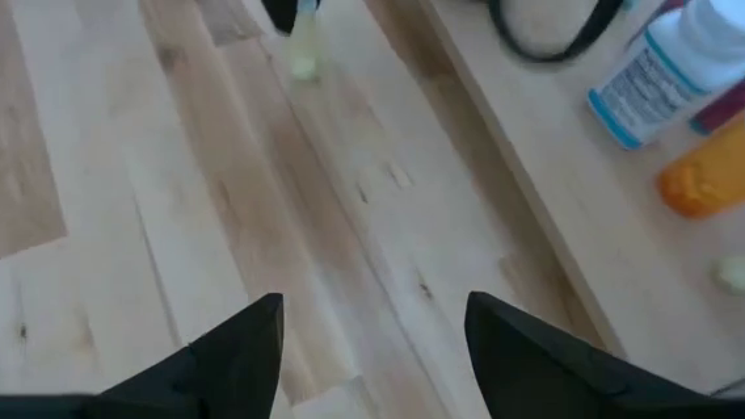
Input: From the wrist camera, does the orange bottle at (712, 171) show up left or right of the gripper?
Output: Hmm, right.
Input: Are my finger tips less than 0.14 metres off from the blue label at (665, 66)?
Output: no
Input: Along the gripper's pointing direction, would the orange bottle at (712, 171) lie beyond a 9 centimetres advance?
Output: yes
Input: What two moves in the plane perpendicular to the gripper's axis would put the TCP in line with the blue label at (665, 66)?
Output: Shift 0.164 metres to the right and 0.064 metres up.
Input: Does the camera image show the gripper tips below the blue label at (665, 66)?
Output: Yes.
